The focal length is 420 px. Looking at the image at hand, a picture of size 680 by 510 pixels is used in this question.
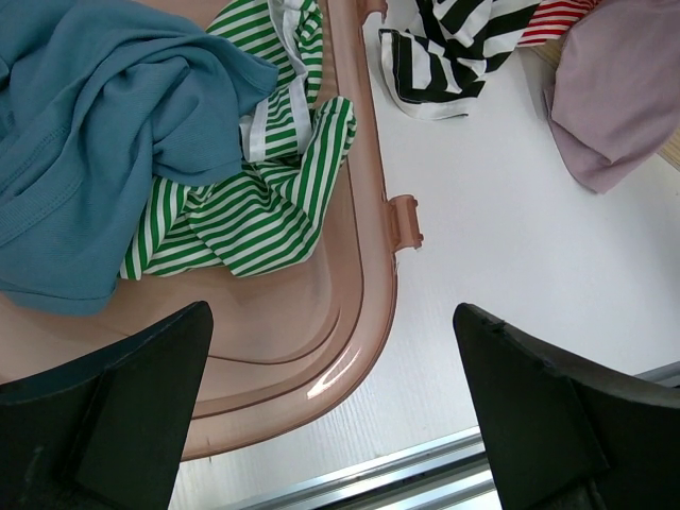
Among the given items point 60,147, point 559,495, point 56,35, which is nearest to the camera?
point 559,495

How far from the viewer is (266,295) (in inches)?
13.99

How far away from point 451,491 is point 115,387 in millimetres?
371

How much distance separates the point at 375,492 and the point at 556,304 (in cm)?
26.1

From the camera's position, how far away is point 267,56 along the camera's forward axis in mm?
358

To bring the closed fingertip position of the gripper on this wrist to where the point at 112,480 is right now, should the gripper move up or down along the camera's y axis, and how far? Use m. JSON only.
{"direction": "down", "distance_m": 0.026}

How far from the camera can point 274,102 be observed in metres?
0.322

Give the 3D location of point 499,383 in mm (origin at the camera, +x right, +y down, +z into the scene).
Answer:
(42, 33, 109)

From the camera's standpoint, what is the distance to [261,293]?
1.164 ft

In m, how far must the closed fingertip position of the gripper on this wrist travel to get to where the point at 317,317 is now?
0.200

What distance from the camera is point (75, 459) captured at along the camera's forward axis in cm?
7.2

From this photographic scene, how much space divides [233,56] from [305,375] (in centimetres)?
24.7

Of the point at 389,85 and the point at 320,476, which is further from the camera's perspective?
the point at 389,85

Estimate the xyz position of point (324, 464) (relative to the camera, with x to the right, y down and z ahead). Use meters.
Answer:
(-0.014, 0.175, 0.350)

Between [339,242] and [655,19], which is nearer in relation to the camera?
[339,242]

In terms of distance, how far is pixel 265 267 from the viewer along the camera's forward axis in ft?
1.058

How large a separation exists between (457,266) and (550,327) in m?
0.121

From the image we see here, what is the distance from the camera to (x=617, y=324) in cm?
44.7

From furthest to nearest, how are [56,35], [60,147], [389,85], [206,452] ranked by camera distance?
[389,85]
[56,35]
[60,147]
[206,452]

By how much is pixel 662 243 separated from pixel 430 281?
0.306 metres

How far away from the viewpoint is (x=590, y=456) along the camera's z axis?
0.232 feet

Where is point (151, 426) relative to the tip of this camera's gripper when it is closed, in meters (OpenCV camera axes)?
(-0.045, 0.022, -0.049)

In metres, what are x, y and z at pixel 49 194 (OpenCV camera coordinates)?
(-0.189, -0.041, 0.264)

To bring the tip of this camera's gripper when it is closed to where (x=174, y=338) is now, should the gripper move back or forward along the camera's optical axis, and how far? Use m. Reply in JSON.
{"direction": "back", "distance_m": 0.035}

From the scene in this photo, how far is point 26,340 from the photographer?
30.3cm

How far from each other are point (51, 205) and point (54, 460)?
0.252 m

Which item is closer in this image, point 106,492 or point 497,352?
point 106,492
